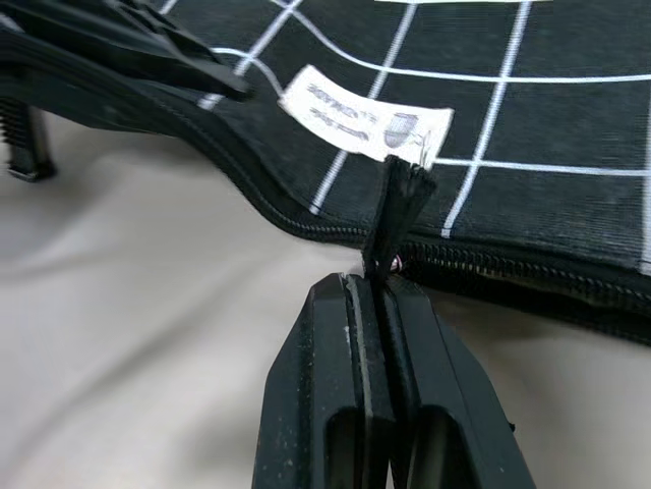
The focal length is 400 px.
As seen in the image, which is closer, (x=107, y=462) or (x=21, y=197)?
(x=107, y=462)

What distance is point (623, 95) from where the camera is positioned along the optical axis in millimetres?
117

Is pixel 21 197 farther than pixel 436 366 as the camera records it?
Yes

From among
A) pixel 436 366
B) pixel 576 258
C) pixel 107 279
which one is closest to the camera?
pixel 436 366

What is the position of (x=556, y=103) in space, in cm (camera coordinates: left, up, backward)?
(-7.2, 4.3, -12.1)

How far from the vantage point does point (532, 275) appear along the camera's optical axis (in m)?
0.102

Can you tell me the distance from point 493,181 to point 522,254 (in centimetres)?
2.4

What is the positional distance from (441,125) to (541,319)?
0.065 m

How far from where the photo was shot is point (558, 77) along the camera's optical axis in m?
0.126

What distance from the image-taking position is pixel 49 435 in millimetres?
120

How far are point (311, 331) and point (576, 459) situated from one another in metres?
0.077

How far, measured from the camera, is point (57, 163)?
172 mm

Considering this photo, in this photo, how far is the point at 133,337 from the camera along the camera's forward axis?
0.421 feet

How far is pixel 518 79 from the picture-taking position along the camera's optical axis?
12.9 centimetres

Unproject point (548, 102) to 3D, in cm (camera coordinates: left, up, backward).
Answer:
(-7.0, 4.4, -12.2)

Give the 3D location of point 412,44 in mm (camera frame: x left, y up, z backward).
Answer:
(-34, 73, -146)

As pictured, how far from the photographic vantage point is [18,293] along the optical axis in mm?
146

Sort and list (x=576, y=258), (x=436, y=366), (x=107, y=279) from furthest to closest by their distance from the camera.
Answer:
1. (x=107, y=279)
2. (x=576, y=258)
3. (x=436, y=366)

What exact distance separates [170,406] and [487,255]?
99mm

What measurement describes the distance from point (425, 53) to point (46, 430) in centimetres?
17.5

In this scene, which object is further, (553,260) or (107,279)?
(107,279)

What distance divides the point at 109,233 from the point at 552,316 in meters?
0.148

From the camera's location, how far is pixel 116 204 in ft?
0.500
